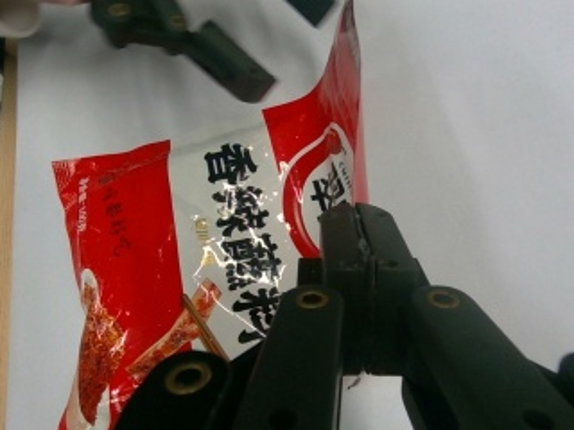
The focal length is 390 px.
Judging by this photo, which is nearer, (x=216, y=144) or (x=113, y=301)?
(x=113, y=301)

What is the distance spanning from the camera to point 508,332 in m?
0.168

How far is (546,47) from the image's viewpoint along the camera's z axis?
0.723 ft

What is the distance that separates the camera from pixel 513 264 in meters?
0.178

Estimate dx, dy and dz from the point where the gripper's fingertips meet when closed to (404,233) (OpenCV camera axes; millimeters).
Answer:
(42, 3, 84)

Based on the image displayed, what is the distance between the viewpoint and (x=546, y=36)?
0.733ft

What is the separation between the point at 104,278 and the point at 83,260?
19 millimetres

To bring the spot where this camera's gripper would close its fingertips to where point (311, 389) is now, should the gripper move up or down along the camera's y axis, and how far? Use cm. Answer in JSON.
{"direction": "down", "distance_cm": 1.7}

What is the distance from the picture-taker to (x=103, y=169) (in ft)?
0.772

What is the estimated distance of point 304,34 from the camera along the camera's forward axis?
10.21 inches

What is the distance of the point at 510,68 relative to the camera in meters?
0.220

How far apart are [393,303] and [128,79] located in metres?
0.255

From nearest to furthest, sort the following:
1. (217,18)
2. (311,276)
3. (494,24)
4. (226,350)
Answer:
1. (311,276)
2. (226,350)
3. (494,24)
4. (217,18)

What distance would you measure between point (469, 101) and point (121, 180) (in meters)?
0.202

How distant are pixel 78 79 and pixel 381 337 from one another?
28.3 cm

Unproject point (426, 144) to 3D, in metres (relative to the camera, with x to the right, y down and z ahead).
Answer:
(0.078, -0.040, 0.212)

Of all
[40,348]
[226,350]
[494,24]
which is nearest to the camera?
[226,350]

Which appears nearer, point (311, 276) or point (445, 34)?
point (311, 276)

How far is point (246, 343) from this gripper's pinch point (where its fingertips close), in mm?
90

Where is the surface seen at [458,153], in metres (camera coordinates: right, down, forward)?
(0.094, -0.034, 0.206)

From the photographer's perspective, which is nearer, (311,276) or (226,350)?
(311,276)

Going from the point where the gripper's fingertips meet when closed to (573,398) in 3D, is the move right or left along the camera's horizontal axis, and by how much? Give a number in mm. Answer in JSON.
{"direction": "right", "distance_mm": 22}

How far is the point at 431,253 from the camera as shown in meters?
0.188

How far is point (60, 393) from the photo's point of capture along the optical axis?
0.199m

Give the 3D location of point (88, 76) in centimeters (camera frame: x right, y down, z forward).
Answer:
(-13.5, -9.6, 27.9)

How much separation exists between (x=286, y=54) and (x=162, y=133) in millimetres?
94

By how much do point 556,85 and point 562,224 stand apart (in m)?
0.087
